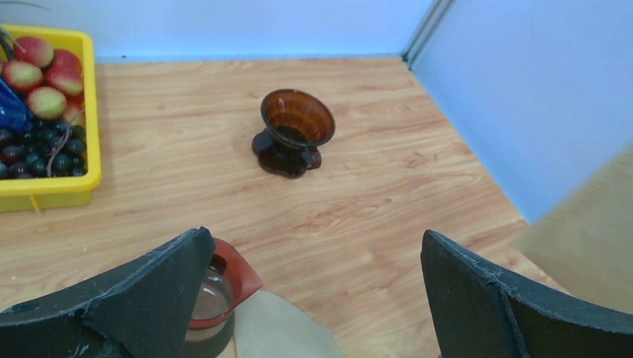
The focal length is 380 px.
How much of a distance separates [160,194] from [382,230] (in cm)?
31.1

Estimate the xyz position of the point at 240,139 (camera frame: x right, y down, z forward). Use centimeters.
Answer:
(-11.3, -5.9, 57.0)

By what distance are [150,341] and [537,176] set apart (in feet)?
2.58

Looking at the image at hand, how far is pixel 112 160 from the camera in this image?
475 millimetres

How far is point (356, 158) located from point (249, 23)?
0.29 meters

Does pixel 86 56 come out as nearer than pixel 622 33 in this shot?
Yes

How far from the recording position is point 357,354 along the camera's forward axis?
1.425 ft

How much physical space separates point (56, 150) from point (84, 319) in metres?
0.40

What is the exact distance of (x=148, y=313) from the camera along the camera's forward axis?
0.10 m

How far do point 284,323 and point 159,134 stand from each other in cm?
30.6

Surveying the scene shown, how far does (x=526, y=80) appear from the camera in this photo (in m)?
0.71

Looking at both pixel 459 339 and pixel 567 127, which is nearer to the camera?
pixel 459 339

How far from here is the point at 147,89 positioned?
0.56 metres

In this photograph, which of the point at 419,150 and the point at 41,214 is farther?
the point at 419,150

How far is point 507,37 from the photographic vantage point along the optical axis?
72.9 centimetres

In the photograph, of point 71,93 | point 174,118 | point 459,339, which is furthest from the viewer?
point 174,118

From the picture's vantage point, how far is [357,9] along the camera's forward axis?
73.8 cm

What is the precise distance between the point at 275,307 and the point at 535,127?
0.59 m

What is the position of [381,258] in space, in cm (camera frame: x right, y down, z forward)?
(9.1, 11.3, 52.8)

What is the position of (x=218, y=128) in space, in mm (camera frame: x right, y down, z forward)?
(-146, -74, 566)

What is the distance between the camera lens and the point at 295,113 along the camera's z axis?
22.16 inches

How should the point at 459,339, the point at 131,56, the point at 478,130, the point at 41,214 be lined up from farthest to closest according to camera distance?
the point at 478,130 > the point at 131,56 > the point at 41,214 > the point at 459,339

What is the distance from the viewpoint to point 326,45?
780 millimetres
